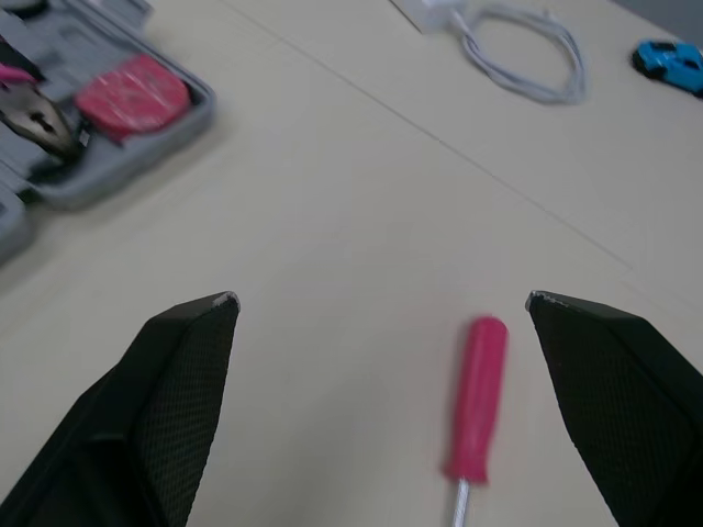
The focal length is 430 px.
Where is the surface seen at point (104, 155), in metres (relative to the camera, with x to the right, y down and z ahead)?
(-0.144, -0.064, 0.247)

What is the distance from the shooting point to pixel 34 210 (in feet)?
0.74

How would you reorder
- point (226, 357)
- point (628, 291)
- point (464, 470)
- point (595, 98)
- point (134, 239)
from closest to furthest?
point (226, 357) → point (464, 470) → point (134, 239) → point (628, 291) → point (595, 98)

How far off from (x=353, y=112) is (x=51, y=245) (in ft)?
0.69

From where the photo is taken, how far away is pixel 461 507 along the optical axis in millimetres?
190

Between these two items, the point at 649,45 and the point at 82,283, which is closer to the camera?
the point at 82,283

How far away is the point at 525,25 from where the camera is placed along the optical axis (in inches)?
17.20

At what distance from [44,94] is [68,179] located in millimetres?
58

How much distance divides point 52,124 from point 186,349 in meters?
0.23

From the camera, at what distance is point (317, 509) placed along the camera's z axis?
17.9 cm

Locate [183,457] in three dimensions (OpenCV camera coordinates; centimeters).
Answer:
(-2.7, 3.0, 6.8)

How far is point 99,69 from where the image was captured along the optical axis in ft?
0.86

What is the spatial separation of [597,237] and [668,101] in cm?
22.8

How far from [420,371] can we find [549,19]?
40.1 cm

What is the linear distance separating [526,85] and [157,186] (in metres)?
0.32

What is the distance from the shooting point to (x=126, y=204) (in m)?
0.24

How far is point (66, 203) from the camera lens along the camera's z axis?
0.22 m

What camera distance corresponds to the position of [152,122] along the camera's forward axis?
0.24 metres

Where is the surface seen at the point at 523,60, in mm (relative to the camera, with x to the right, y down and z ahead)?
(161, -194, 402)

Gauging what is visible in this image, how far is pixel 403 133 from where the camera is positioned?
31.9cm

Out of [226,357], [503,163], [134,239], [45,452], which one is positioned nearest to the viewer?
[45,452]

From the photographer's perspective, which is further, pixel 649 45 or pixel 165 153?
pixel 649 45

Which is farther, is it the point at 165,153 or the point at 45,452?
the point at 165,153
